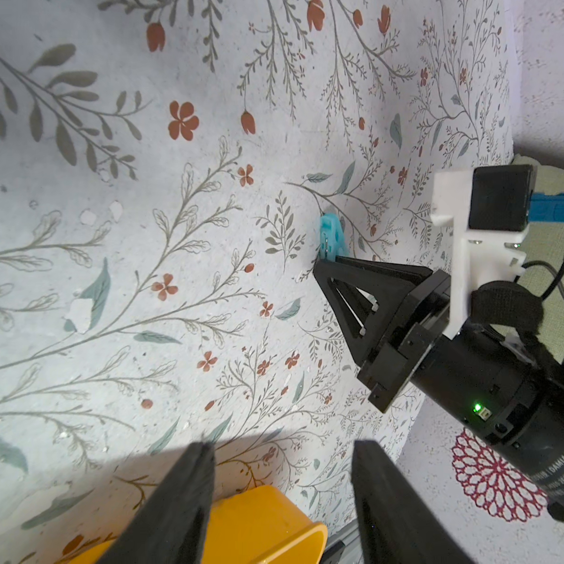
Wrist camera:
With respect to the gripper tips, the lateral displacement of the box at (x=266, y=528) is 1.9 cm left.
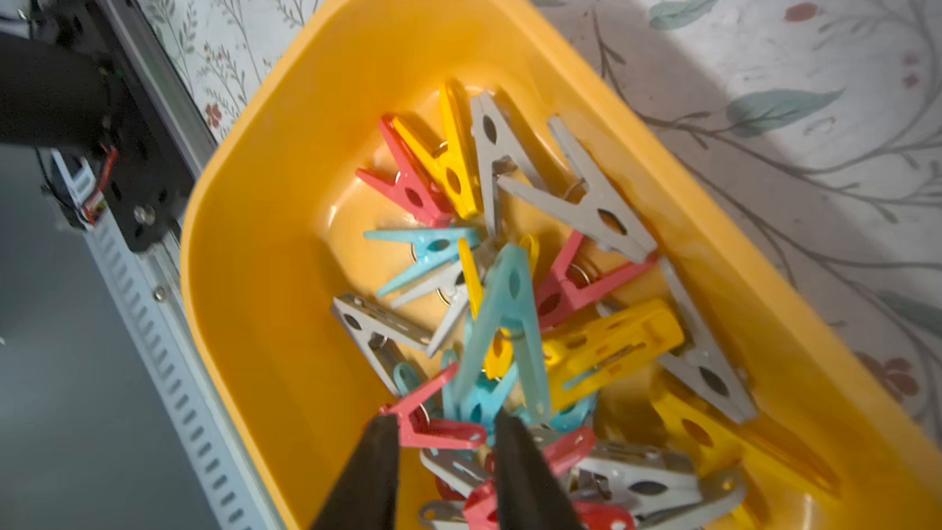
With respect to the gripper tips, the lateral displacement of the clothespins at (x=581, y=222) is 4.9 cm right.
